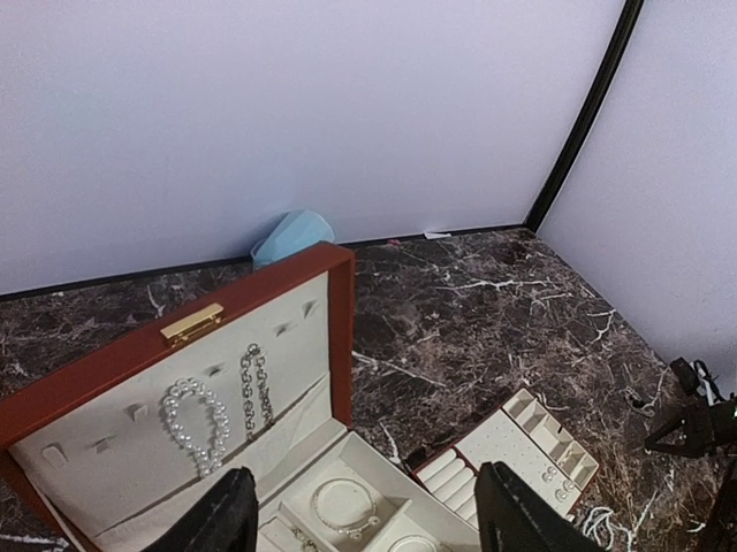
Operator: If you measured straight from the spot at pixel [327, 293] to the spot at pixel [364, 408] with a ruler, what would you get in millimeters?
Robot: 200 millimeters.
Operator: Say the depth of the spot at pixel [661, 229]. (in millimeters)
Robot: 668 millimeters.
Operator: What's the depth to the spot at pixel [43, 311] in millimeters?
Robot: 384 millimeters.
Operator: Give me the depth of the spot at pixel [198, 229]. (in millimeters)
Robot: 510 millimeters.
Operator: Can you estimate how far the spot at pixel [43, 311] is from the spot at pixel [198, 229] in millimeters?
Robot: 241 millimeters.
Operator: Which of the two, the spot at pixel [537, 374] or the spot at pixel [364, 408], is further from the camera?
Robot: The spot at pixel [537, 374].
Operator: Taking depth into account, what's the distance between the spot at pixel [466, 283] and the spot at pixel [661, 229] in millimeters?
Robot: 478 millimeters.
